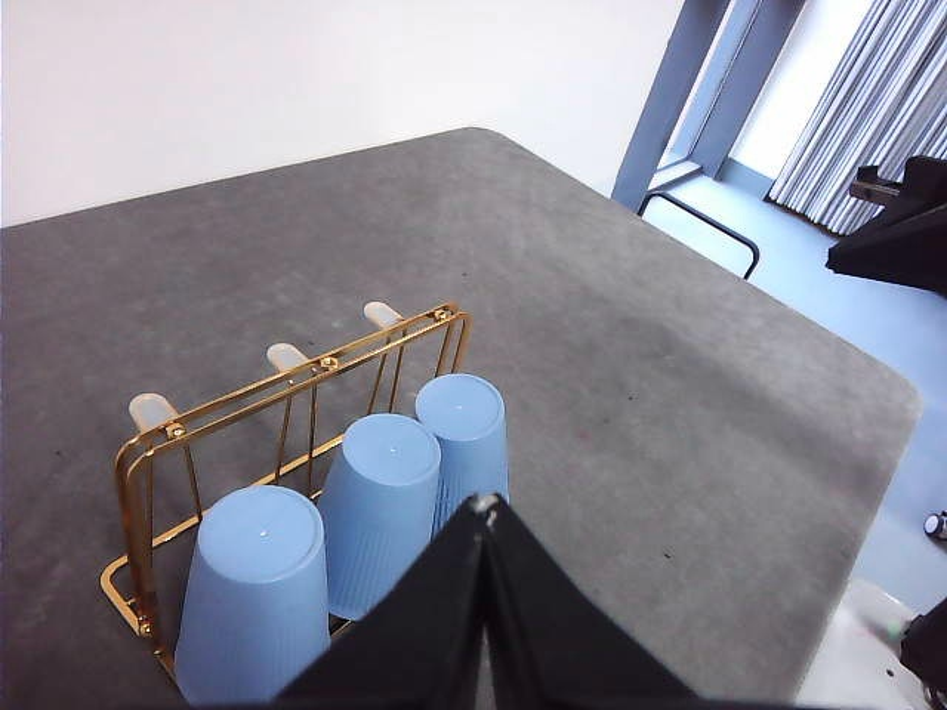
Input: The blue ribbed cup @ (255, 621): how far in front of the fingers, along the direction the hand points? (in centimetres)
Output: 14.2 centimetres
Input: Is the blue ribbed cup @ (255, 621) positioned to the left or right of the gripper in this frame?
Output: Left
